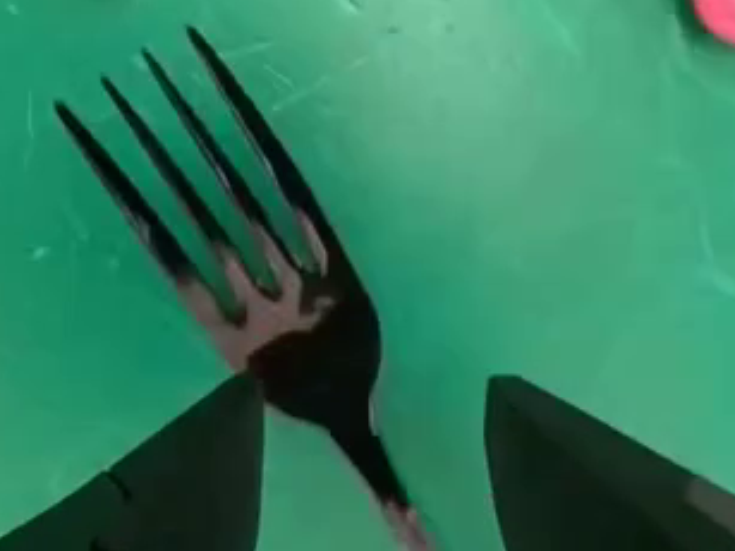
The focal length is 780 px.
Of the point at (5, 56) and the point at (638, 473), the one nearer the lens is the point at (638, 473).
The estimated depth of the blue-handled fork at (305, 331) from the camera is 0.125 meters.
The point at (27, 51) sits 0.111 meters from the camera.
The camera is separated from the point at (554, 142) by 0.125 meters.
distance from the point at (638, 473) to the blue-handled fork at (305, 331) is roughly 0.061 meters
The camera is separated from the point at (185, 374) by 0.124 meters.
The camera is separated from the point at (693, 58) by 0.125 meters.
